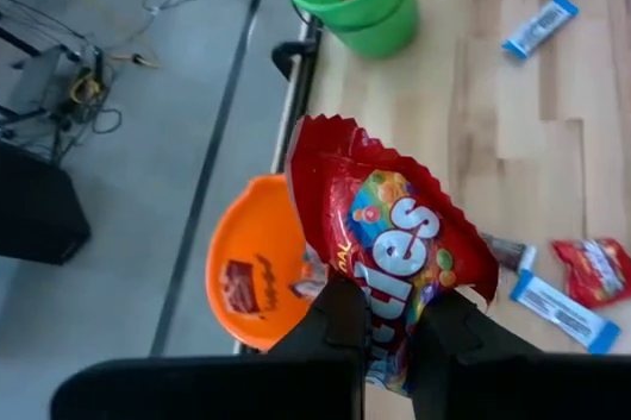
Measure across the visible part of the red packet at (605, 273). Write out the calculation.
Physical size: about 5.8 cm
Opposite edges: (595, 239), (614, 302)
Size in the image = sqrt((614 - 595)^2 + (302 - 239)^2) = 66 px
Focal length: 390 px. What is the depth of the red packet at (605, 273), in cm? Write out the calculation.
Distance = focal length * physical size / size in the image = 390 * 5.8 / 66 = 34.3 cm
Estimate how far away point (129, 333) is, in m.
1.74
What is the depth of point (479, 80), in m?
0.48
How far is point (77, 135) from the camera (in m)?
2.42
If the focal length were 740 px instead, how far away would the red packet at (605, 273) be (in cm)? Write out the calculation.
Distance = focal length * physical size / size in the image = 740 * 5.8 / 66 = 65.0 cm
